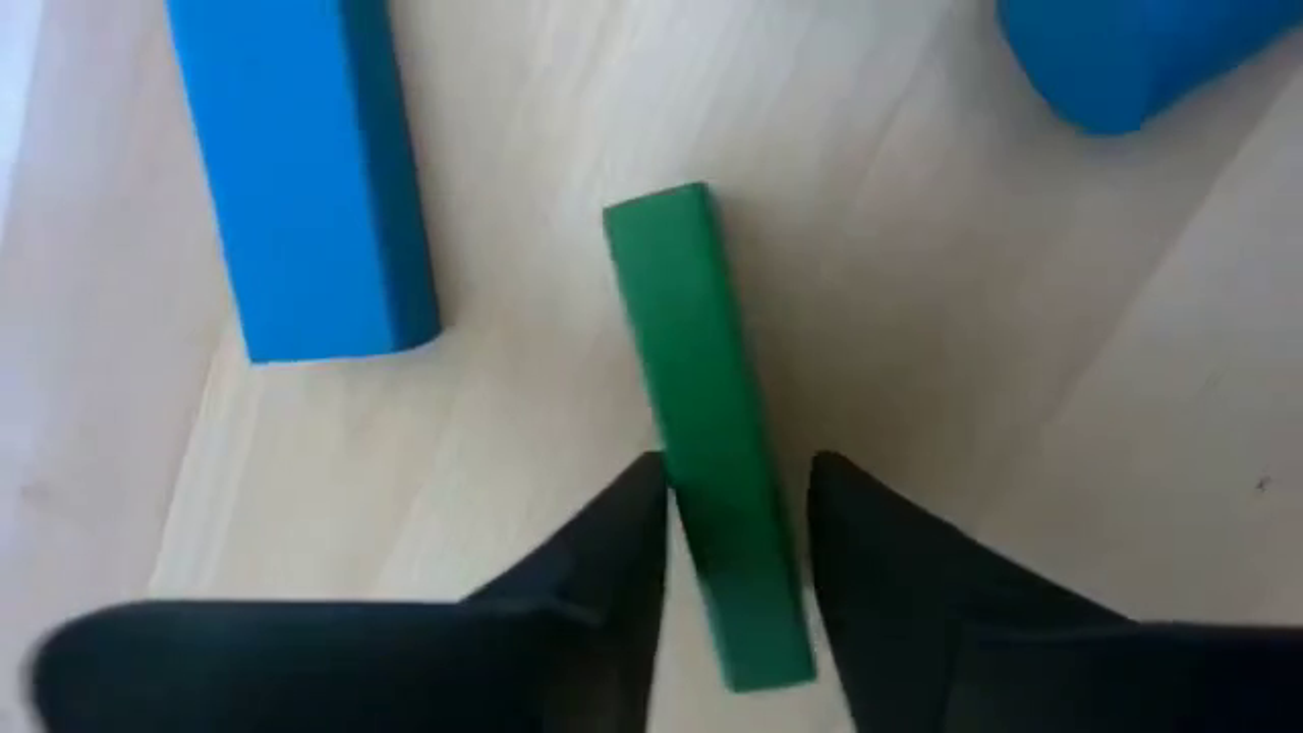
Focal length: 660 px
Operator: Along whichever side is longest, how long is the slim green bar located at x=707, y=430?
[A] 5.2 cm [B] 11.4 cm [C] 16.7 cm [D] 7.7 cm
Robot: D
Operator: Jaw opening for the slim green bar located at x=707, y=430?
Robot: 1.5 cm
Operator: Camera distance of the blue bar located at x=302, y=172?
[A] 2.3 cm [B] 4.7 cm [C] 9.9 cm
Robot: C
